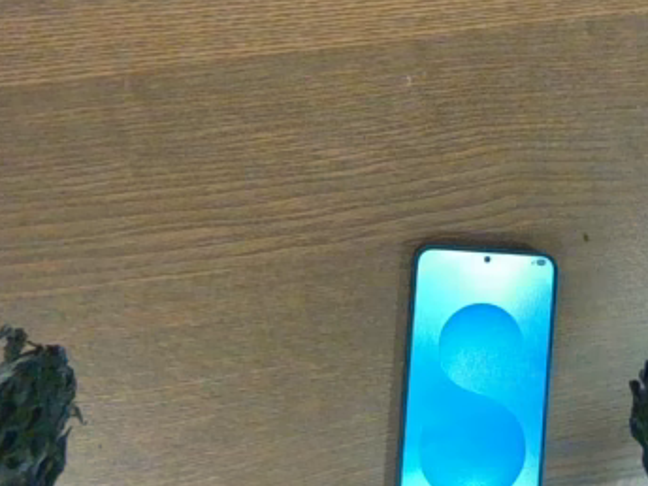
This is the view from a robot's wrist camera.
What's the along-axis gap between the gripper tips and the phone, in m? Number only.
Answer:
0.178
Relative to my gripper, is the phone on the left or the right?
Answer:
right
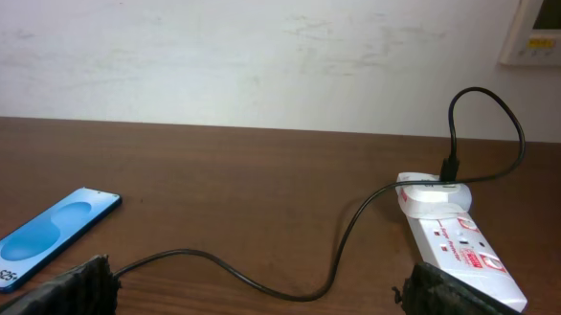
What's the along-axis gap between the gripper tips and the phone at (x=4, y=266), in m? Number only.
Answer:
0.160
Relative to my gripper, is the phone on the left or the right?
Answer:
left
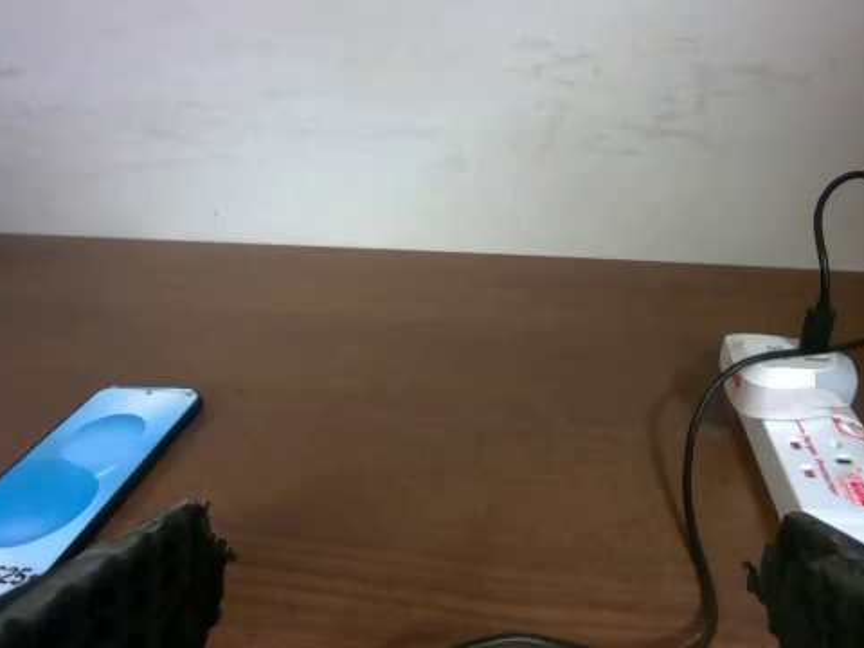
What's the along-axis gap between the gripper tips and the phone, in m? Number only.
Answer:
0.157
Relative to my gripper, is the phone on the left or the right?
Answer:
left
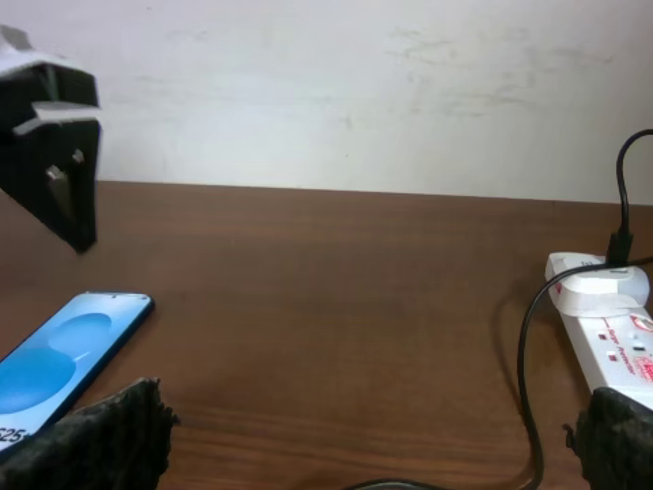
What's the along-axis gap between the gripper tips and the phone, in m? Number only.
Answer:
0.157
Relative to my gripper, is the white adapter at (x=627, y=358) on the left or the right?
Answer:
right
